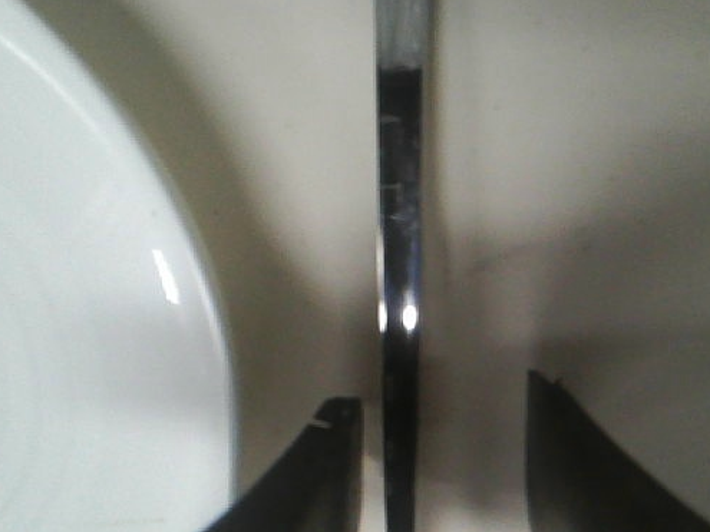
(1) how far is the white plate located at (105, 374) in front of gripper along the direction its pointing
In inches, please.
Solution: 0.7 inches.
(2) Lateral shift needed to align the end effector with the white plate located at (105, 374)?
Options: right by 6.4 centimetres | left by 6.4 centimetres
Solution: left by 6.4 centimetres
